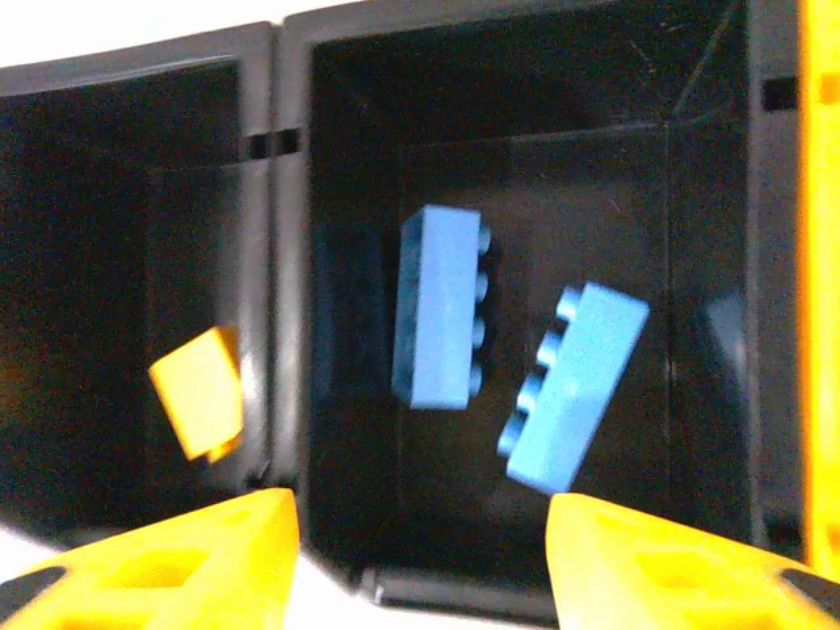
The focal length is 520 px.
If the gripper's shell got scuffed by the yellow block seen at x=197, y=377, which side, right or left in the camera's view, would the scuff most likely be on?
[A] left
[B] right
A
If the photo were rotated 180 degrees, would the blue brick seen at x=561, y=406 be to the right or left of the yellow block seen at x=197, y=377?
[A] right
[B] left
B
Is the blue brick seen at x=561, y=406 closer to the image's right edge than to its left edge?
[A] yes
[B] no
A
